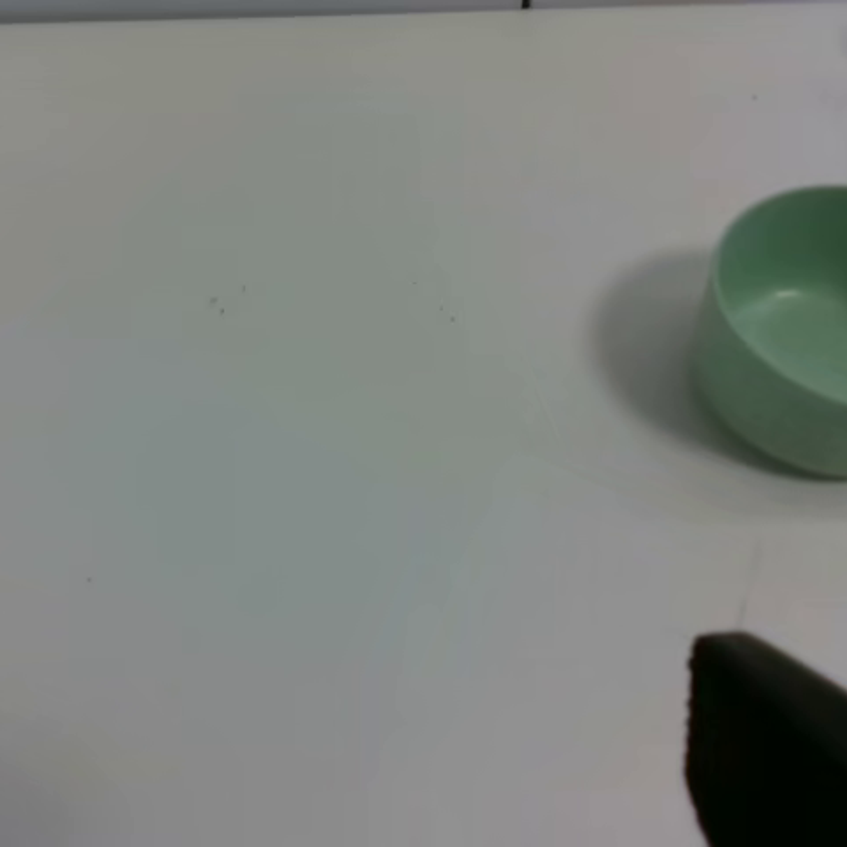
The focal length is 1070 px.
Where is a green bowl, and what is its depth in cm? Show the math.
Pixel: (789, 337)
Edges: (775, 196), (775, 461)
Span in pixels = 461 - 196 = 265 px
Real span ≈ 10.6 cm
Depth = focal length · real span / span in pixels = 1070 · 10.6 / 265 = 42.8 cm
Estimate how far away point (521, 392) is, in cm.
44.4
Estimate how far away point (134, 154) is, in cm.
53.8
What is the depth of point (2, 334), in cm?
46.1
